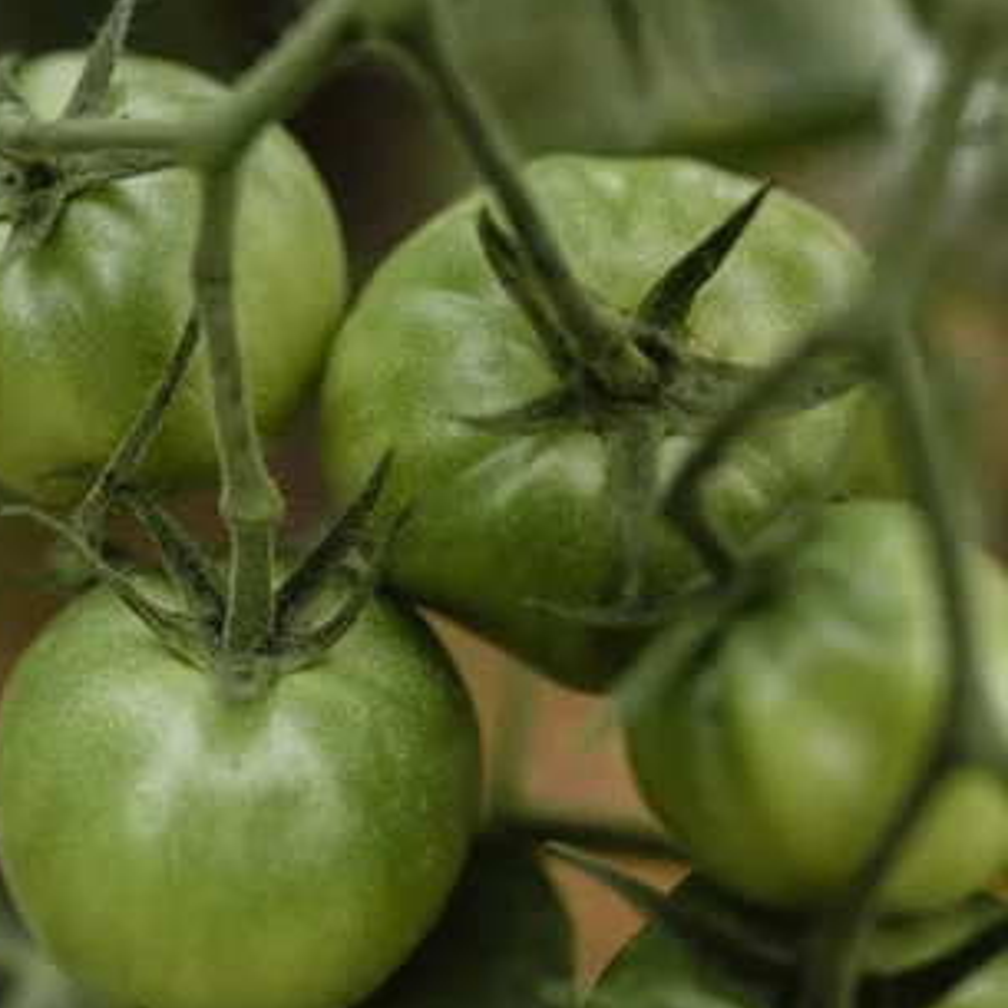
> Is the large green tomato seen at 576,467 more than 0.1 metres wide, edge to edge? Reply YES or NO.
NO
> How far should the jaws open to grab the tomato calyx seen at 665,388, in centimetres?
3.9 centimetres
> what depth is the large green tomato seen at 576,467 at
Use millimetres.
About 358 millimetres.
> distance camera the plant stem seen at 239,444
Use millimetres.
333 millimetres.
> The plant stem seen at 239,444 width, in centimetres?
About 0.4 centimetres, judging by the image.
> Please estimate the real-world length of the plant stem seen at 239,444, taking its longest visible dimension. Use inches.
2.1 inches, roughly.
